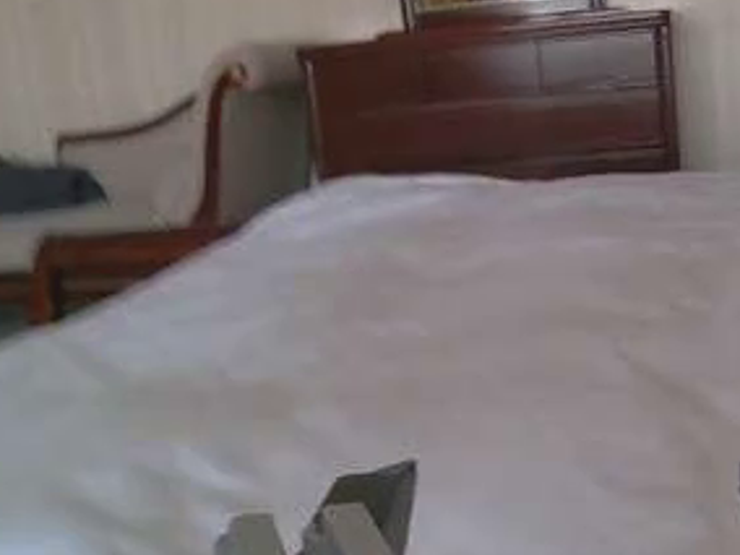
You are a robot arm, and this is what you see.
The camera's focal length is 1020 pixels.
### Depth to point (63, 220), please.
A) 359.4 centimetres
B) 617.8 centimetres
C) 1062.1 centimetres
A

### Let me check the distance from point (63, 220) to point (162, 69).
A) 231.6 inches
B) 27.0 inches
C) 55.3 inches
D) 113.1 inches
B

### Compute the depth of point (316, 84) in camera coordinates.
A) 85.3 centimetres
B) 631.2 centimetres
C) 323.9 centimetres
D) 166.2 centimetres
C

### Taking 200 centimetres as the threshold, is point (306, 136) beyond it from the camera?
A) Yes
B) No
A

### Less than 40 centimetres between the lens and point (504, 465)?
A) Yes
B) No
B

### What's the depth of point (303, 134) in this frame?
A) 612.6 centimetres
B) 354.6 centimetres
B

